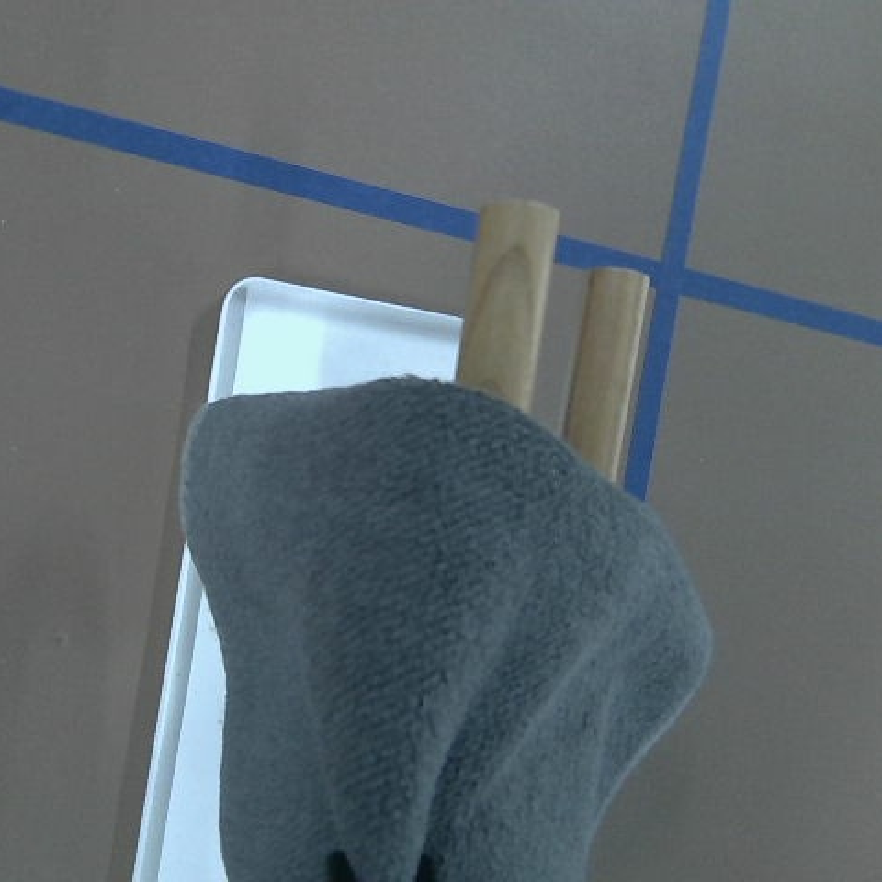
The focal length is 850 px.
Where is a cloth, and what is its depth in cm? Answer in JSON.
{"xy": [462, 629], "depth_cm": 10.9}
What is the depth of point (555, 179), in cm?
30.7
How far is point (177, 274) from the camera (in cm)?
27.4
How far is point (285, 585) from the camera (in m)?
0.129
